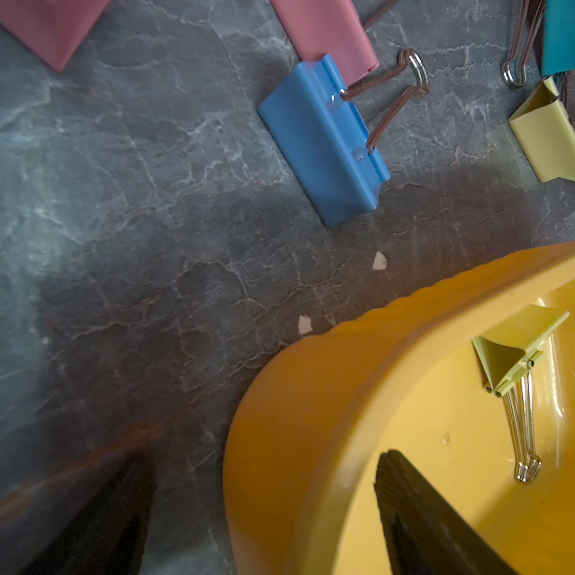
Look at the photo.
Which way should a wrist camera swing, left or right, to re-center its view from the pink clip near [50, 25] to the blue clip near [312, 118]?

Right

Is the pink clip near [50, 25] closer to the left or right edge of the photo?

Left

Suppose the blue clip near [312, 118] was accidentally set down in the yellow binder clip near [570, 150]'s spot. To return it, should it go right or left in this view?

Left

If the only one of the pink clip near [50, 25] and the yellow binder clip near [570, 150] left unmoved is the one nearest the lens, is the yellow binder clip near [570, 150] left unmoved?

No

